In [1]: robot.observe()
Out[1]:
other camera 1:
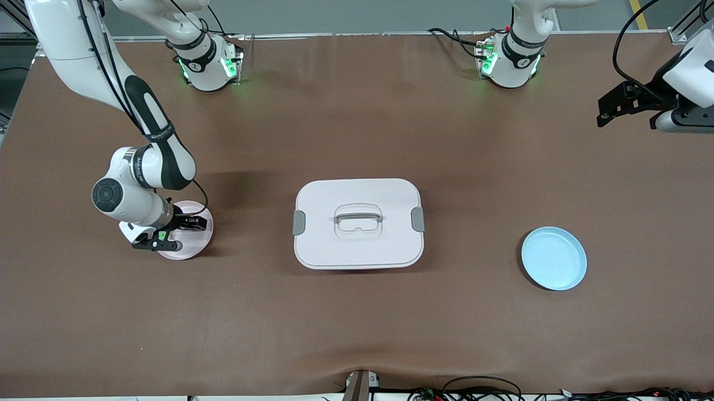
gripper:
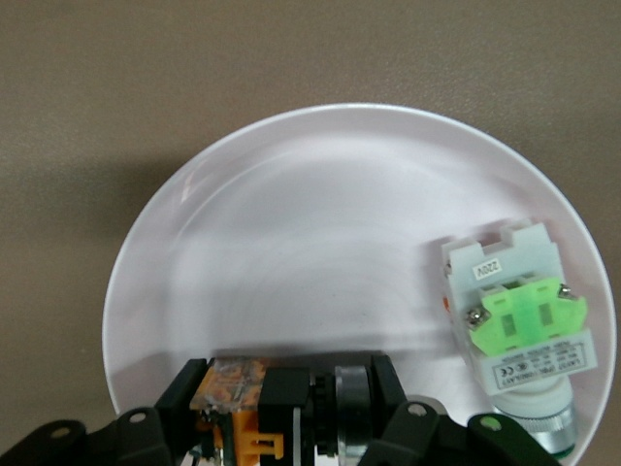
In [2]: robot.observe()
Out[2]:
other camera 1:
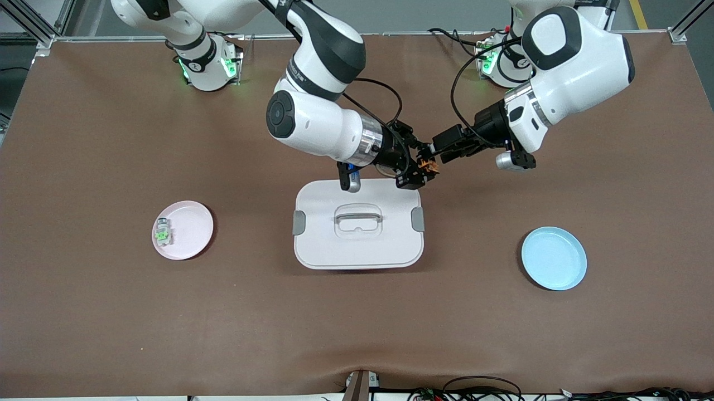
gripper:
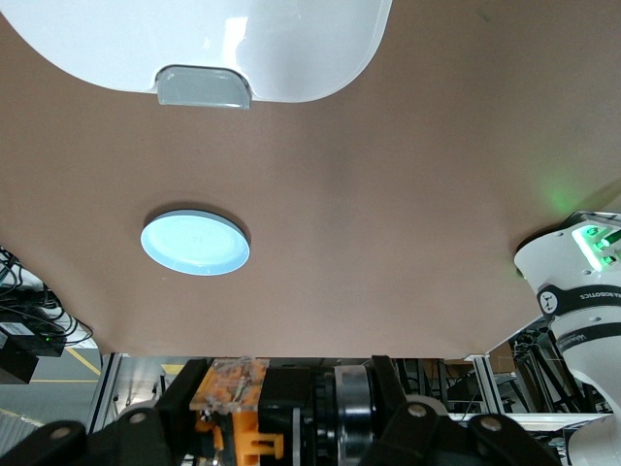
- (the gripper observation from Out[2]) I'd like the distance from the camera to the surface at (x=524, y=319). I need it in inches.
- Roughly 39.0 inches.
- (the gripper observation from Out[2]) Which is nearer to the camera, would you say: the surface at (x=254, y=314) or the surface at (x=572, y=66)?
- The surface at (x=572, y=66).
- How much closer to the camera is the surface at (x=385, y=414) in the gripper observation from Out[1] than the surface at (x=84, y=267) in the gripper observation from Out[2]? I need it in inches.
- 24.5 inches.
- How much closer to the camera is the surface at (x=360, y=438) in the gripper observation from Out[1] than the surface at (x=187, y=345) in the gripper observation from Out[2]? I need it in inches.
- 38.3 inches.
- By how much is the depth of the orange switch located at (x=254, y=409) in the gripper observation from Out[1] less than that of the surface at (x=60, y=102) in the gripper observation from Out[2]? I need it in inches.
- 12.6 inches.
